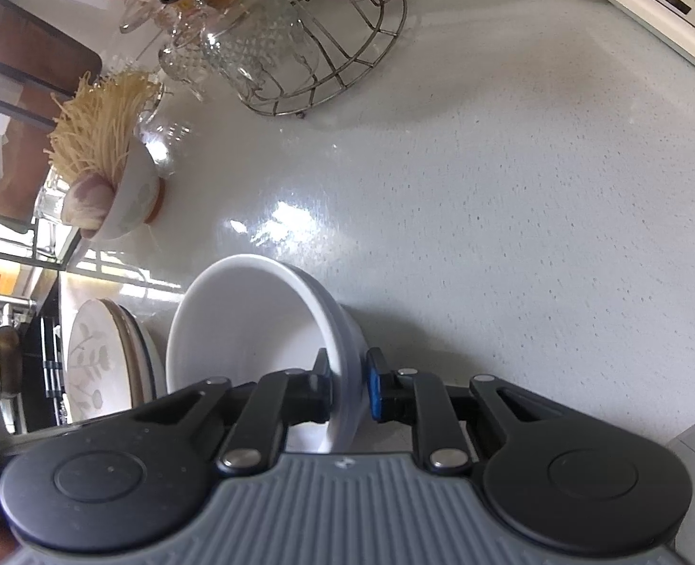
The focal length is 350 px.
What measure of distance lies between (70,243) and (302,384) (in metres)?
0.572

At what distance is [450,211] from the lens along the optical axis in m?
0.184

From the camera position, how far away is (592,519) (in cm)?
3.5

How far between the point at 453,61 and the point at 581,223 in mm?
133

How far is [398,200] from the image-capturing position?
200 millimetres

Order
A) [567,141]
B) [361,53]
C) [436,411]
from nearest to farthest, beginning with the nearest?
[436,411], [567,141], [361,53]

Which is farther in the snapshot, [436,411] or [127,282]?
[127,282]

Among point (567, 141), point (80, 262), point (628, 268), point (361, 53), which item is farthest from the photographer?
point (80, 262)

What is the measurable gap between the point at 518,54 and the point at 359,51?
0.373 ft

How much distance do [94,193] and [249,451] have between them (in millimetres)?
294

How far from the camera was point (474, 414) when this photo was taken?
0.085 m

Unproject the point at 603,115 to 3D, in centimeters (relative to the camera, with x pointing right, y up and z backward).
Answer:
(14.5, 9.2, -14.3)

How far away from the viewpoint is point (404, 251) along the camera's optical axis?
0.194m

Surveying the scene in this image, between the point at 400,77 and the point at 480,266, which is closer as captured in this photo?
the point at 480,266

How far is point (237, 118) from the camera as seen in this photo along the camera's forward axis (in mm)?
283

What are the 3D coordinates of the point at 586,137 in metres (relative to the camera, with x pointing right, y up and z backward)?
(0.131, 0.078, -0.148)

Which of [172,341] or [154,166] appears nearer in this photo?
[172,341]

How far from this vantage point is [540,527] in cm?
3.6

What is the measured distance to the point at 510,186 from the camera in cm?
16.9

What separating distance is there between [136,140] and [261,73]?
15.1 centimetres

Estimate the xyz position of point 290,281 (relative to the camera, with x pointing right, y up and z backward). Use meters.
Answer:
(-0.022, 0.000, -0.135)

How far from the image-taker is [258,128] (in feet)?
0.875

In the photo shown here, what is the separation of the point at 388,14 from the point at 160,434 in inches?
11.65
